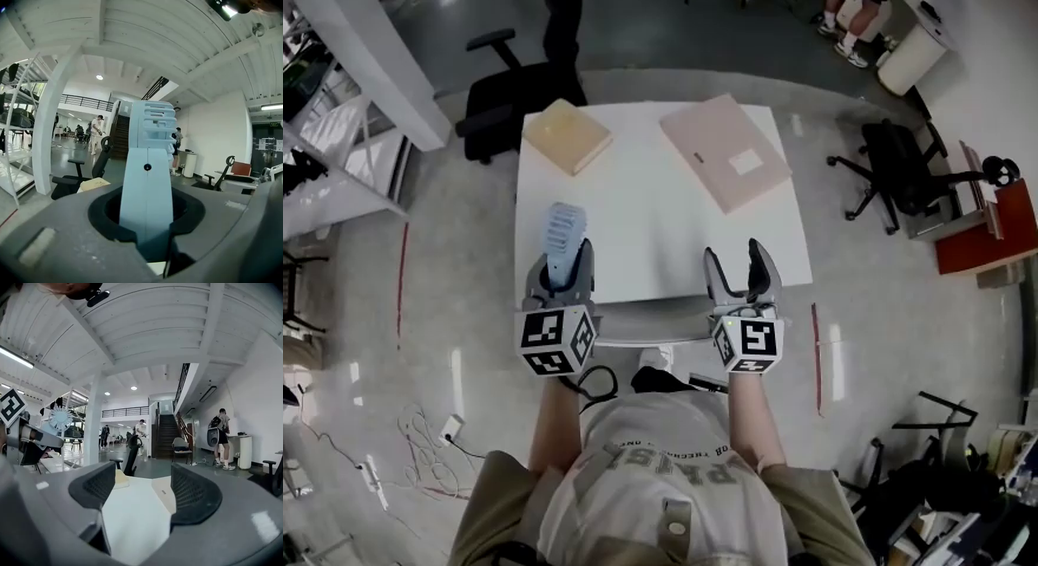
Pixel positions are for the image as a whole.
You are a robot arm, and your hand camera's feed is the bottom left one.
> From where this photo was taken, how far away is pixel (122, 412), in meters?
4.996m
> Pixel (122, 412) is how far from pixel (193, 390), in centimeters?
392.5cm
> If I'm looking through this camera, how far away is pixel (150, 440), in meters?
3.105m
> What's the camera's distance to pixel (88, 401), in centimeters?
161.5cm
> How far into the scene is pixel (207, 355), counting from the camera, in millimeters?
1074mm
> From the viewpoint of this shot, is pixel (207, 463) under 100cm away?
no
